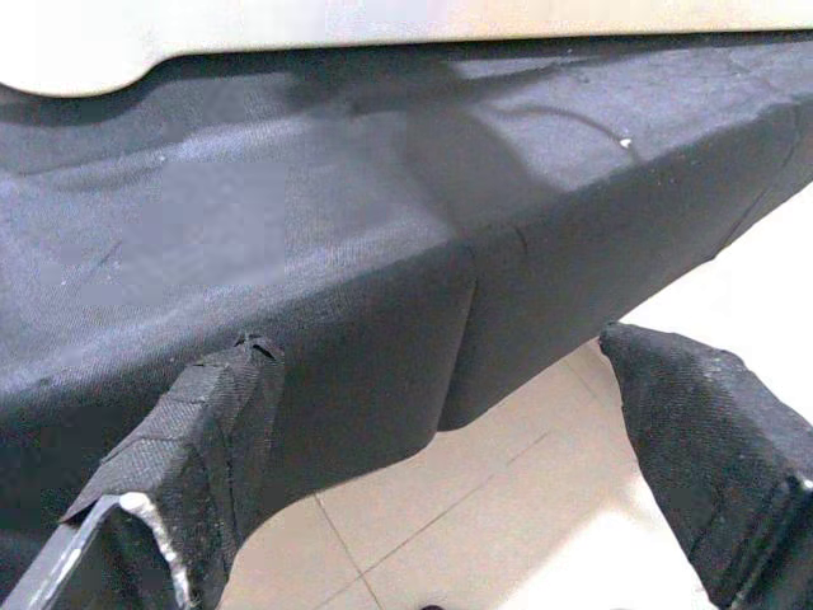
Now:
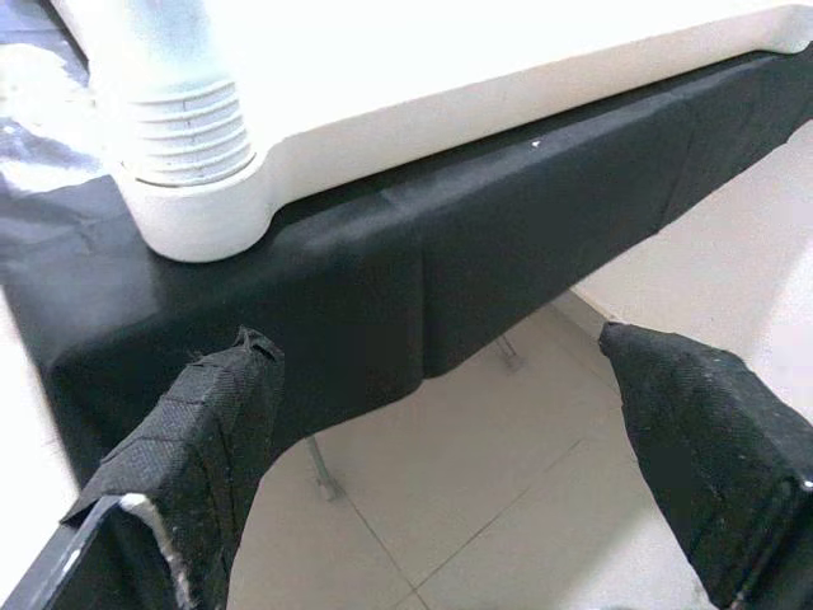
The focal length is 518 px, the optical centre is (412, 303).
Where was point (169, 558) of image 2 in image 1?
on the gripper
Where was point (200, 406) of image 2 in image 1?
on the gripper
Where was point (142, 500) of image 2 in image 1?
on the gripper
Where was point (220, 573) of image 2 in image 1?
on the gripper
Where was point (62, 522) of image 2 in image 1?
on the gripper
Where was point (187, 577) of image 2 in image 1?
on the gripper
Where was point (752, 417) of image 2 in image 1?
on the gripper
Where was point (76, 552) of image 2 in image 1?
on the gripper
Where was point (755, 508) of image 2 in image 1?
on the gripper
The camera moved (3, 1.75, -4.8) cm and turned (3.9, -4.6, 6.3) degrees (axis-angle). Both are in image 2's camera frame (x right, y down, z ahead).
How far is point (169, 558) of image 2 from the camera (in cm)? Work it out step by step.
In image 1: it moves with the camera, so can't triangulate
Depth by eye: about 6.2 cm
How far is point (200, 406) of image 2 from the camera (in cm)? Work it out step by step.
In image 1: it moves with the camera, so can't triangulate
Depth by eye: about 7.2 cm
